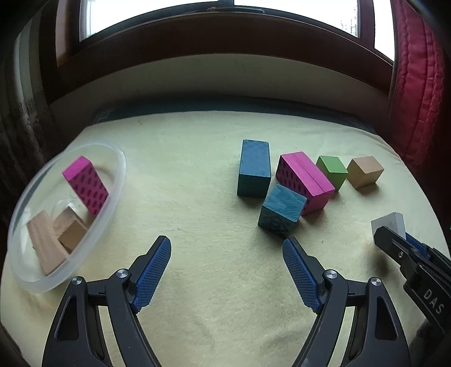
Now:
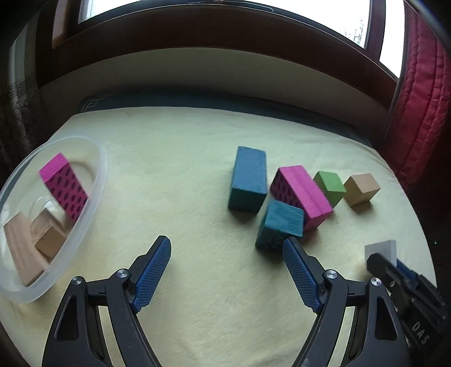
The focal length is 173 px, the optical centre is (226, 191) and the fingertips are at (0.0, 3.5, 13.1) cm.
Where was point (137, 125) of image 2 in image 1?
[149, 130]
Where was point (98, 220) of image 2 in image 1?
[118, 214]
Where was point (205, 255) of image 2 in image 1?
[218, 237]
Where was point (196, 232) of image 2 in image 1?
[209, 217]
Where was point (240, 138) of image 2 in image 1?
[246, 134]
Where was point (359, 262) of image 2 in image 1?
[368, 240]
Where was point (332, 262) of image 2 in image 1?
[339, 240]
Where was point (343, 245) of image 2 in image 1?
[350, 224]
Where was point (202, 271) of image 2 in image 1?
[215, 251]
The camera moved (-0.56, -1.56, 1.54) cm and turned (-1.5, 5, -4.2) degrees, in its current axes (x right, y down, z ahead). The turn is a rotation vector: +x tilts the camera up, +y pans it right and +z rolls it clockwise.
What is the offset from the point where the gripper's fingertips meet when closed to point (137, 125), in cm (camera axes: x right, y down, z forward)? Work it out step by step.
Match in image 1: (149, 130)
Lens distortion: too large to triangulate
Depth by eye ≈ 23.5 cm
Right of the camera ≈ -14.1 cm
Down from the camera ≈ -10.5 cm
Offset = (right, down, depth) - fingertips = (-14.1, -10.5, 23.5) - (0.0, 3.5, 13.1) = (-14.1, -14.0, 10.4) cm
Between the fingers? no
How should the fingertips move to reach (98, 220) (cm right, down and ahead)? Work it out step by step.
Match in image 1: (118, 214)
Lens distortion: too large to triangulate
Depth by eye ≈ 12.8 cm
Right of the camera ≈ -11.9 cm
Down from the camera ≈ 2.8 cm
Offset = (right, down, depth) - fingertips = (-11.9, 2.8, 12.8) - (0.0, 3.5, 13.1) = (-11.9, -0.7, -0.3) cm
Between the fingers? no
